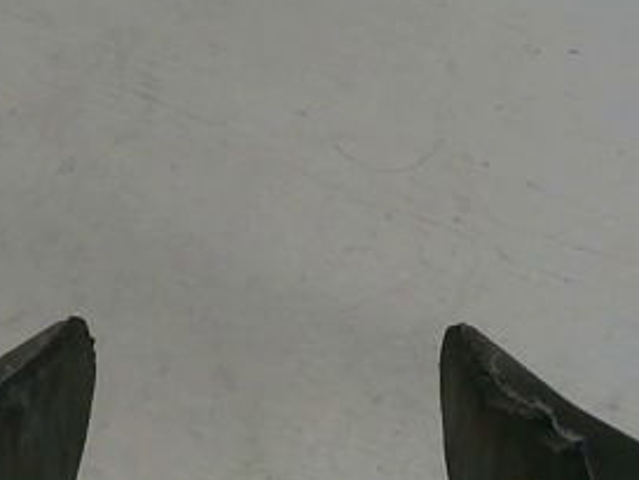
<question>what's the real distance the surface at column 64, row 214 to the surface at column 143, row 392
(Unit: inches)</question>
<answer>2.9 in</answer>
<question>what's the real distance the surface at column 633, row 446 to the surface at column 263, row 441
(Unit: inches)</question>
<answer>8.3 in</answer>
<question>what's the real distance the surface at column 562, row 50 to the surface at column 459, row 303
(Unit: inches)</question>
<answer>5.1 in</answer>
